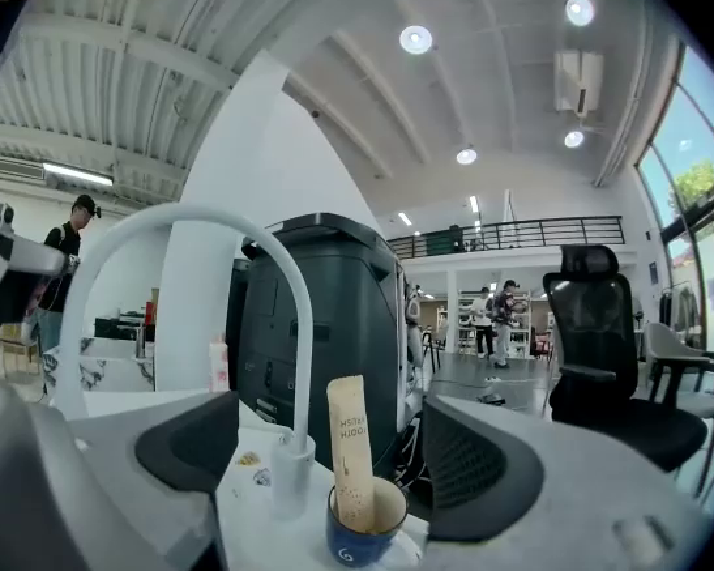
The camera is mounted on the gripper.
[request] Which is farther away in this picture, the toothbrush near (350, 452) or the spot at (313, 135)?
[reply] The spot at (313, 135).
[request] Which is farther away in this picture, the spot at (197, 298) or the spot at (223, 196)?
[reply] The spot at (223, 196).
[request] Which is farther away in this picture, the spot at (260, 205) or the spot at (460, 161)?
[reply] The spot at (460, 161).
[request] Which is farther away in this picture, the spot at (426, 213) or the spot at (163, 303)?
[reply] The spot at (426, 213).
[request] The toothbrush near (350, 452) is how far from the spot at (197, 298)?
[reply] 67.7 cm.
